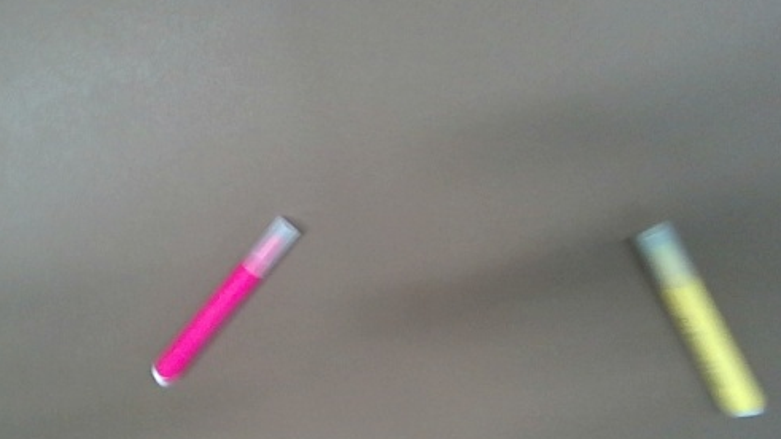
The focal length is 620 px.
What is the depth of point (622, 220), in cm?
34.6
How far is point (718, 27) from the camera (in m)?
0.31
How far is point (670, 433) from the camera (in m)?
0.38
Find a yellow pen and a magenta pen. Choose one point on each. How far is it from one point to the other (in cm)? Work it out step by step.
Yellow pen: at (699, 322), depth ≈ 35.7 cm
Magenta pen: at (223, 307), depth ≈ 37.8 cm
Gap across the image ≈ 28.0 cm
Depth gap = 37.8 - 35.7 = 2.1 cm
Distance = √(gap across the image² + depth gap²) = √(28.0² + 2.1²) = 28.1 cm
